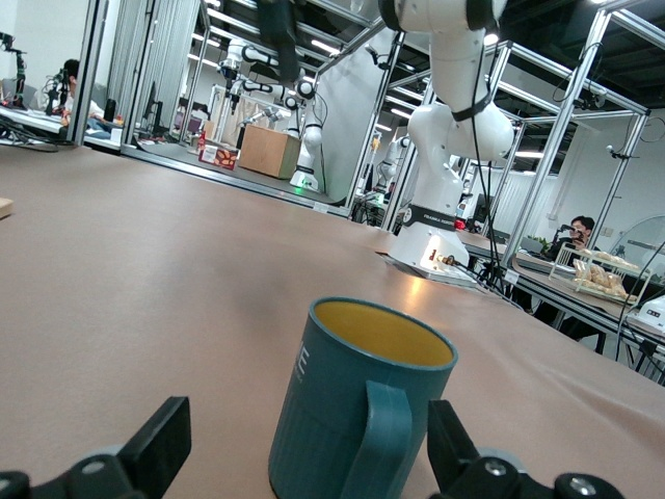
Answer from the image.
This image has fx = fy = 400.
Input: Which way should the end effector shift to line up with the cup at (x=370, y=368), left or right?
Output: Should be right.
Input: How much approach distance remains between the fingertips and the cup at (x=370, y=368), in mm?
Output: 11 mm from the fingertips.
